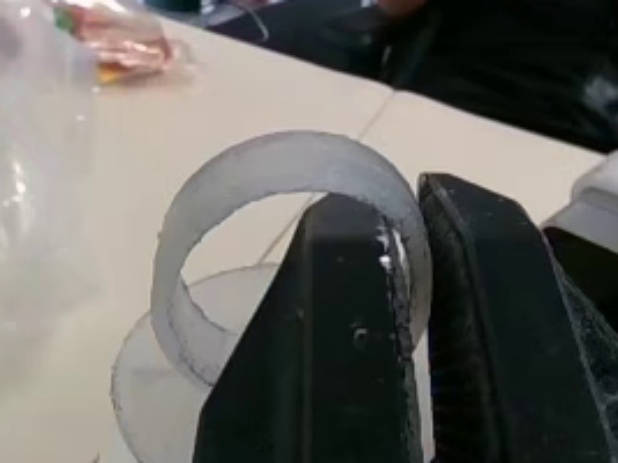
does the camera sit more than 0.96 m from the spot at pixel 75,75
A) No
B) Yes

A

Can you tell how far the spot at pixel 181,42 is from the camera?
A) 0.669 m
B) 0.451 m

A

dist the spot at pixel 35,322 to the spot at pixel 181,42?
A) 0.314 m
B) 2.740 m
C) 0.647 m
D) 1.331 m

A

